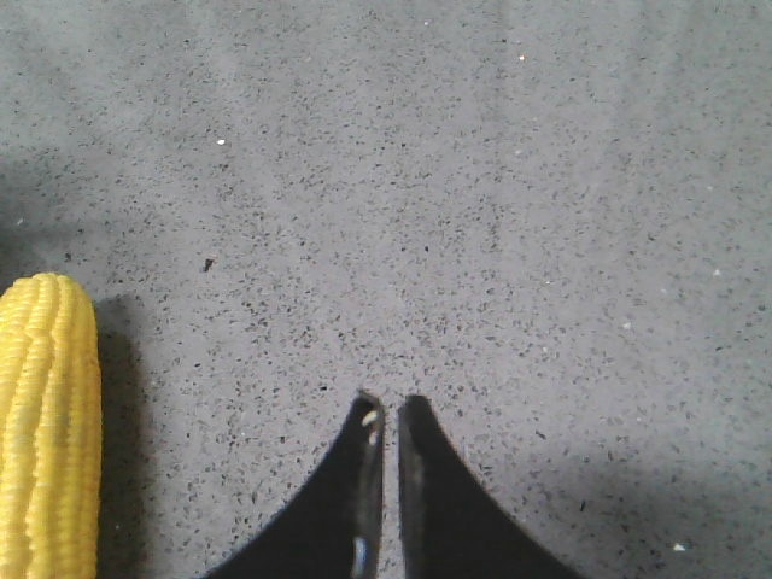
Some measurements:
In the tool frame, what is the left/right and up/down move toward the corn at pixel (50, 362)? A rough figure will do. left 12 centimeters; down 4 centimeters
